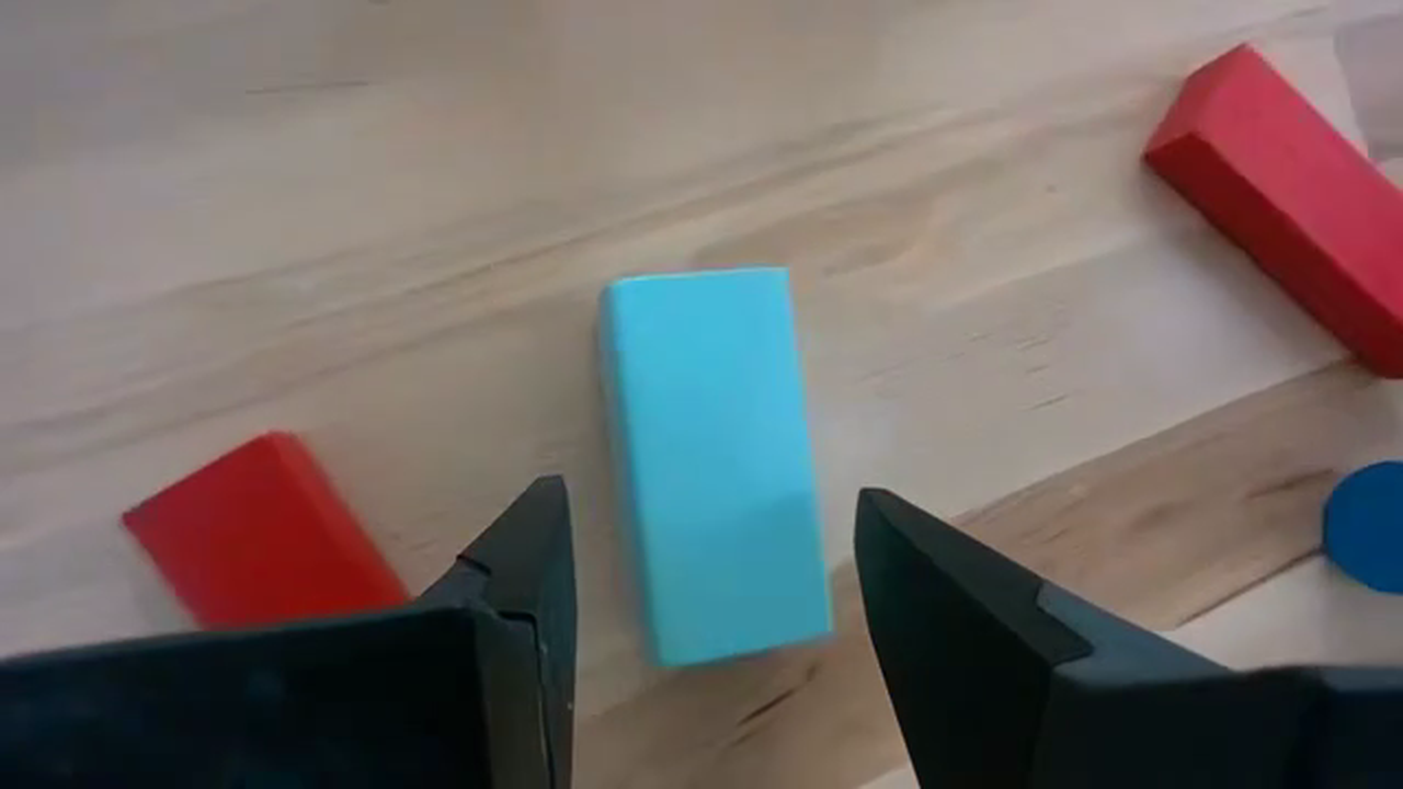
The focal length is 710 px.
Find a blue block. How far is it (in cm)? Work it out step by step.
Pixel: (704, 375)
Endpoints: (689, 275), (739, 653)
Size in pixels = √((739 − 689)² + (653 − 275)²) = 381 px
Real size ≈ 6.0 cm
Depth = focal length × real size ÷ size in pixels = 710 × 6.0 ÷ 381 = 11.2 cm
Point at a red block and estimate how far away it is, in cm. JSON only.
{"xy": [1250, 152], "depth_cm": 15.6}
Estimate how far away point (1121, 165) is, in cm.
16.3
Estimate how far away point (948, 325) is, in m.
0.149
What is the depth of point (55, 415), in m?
0.111
